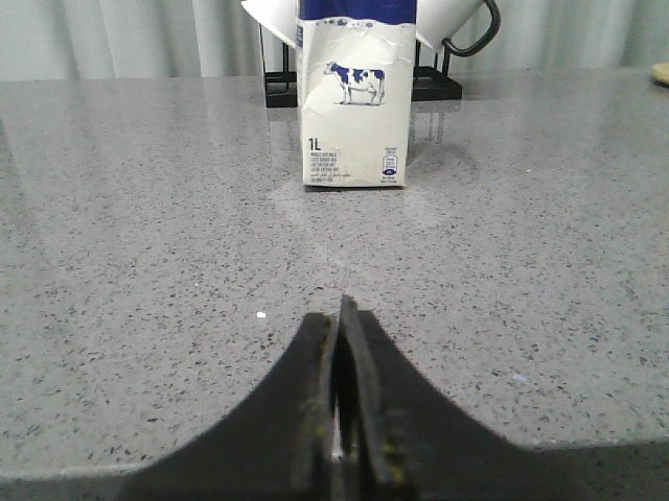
Which is farther out, the spot at pixel [166, 259] or the spot at pixel [477, 22]?
The spot at pixel [477, 22].
Report the point-to-point distance between the spot at pixel [107, 242] and the milk at pixel [353, 104].
Around 173 mm.
For this image, determine the depth of the milk at pixel [353, 104].
The depth is 332 mm.
Kindly provide the distance between the spot at pixel [237, 141] and the spot at pixel [597, 21].
I get 588 mm.
From this vantage point, how far off is the spot at pixel [597, 21]?
Depth: 748 mm.
How far into the scene is the spot at pixel [64, 260], counting from the camera?
Estimated at 283 mm.
